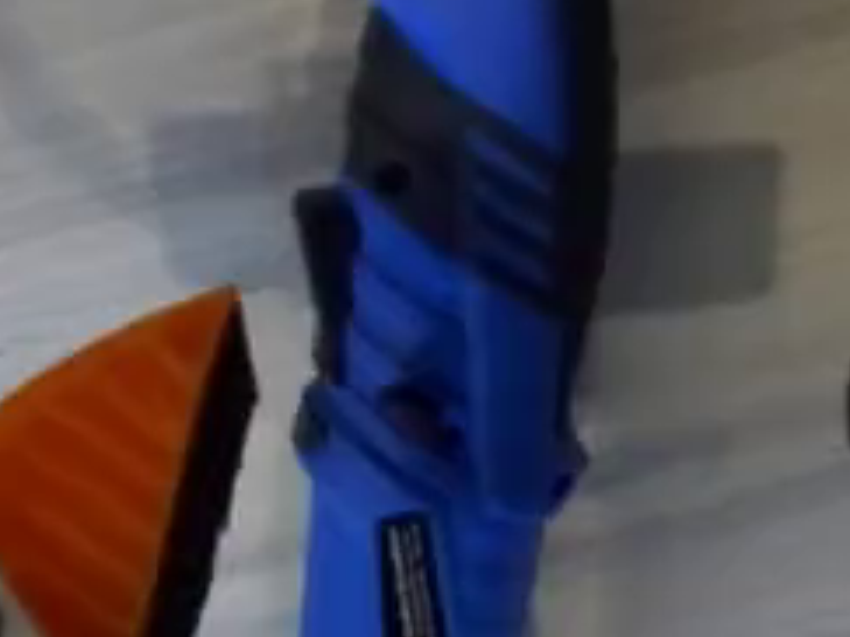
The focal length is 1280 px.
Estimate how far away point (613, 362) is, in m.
0.271
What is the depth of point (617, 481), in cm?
28.5
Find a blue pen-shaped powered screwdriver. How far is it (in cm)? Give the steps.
Position in the image: (445, 379)
Edge pixels: (314, 323), (583, 343)
Size in the image = sqrt((583 - 314)^2 + (343 - 323)^2) = 270 px
Physical size: about 4.9 cm
Depth = focal length * physical size / size in the image = 1280 * 4.9 / 270 = 23.2 cm
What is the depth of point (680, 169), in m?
0.252
